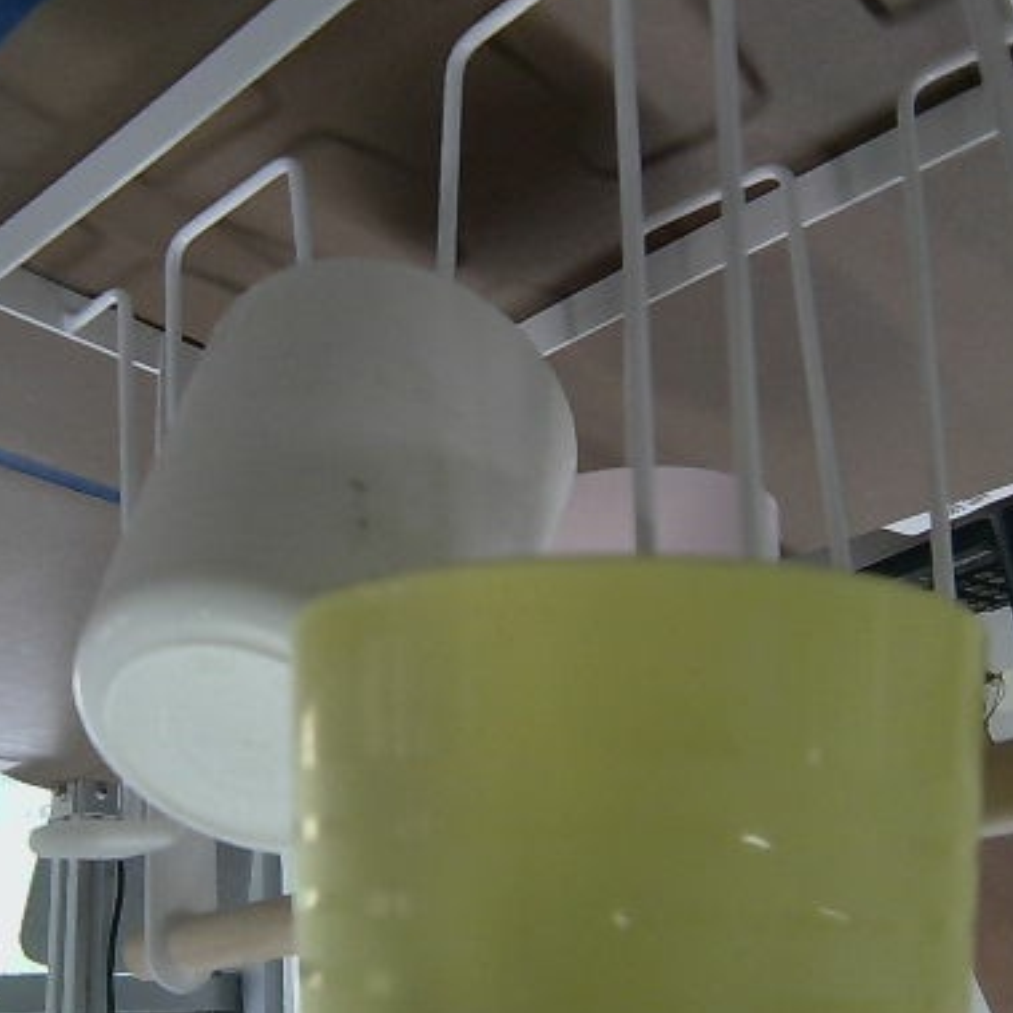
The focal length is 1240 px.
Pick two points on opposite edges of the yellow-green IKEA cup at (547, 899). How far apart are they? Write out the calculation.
True span ≈ 6.8 cm
Edges: (300, 899), (971, 899)
Apparent span = 971 - 300 = 671 px
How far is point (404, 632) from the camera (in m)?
0.117
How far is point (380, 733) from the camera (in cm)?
11.8
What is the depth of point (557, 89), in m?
0.273
